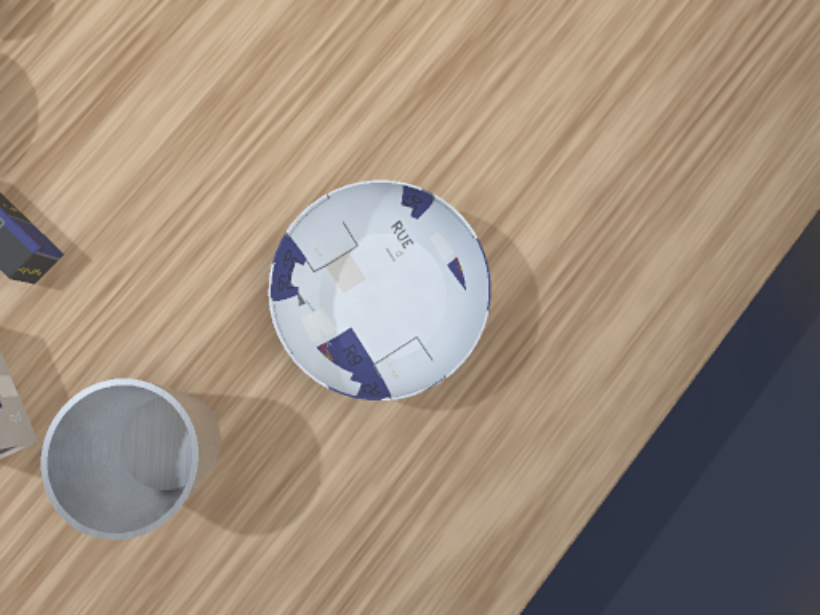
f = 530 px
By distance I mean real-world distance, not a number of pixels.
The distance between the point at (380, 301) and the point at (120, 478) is 15.8 cm.
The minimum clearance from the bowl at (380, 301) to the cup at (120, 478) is 5.0 cm.
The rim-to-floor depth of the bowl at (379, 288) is 3.0 cm.
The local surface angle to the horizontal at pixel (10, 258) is 0°.
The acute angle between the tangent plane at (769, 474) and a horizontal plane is 90°.
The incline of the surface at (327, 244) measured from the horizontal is 43°.
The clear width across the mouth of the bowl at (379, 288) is 10.6 cm.
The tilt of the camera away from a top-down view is 6°.
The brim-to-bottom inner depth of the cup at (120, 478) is 4.5 cm.
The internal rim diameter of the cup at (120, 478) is 6.3 cm.
